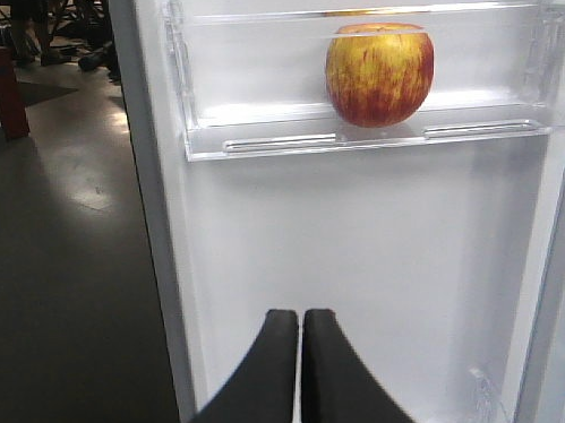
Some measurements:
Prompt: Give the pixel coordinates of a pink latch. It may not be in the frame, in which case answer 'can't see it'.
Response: can't see it

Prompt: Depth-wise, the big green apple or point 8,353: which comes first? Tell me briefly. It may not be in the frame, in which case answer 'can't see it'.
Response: can't see it

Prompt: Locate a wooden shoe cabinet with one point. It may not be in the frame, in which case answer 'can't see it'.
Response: can't see it

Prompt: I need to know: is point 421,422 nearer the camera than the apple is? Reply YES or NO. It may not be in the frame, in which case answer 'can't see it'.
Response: NO.

